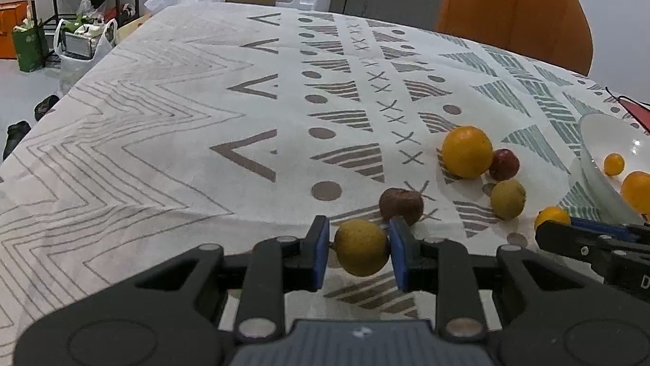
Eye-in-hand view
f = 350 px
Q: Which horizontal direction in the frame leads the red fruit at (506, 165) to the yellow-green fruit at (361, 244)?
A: left
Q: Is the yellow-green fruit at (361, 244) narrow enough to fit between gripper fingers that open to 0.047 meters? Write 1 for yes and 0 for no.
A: 1
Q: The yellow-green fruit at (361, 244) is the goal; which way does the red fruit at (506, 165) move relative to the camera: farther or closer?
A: closer
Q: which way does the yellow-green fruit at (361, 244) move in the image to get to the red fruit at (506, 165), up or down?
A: up
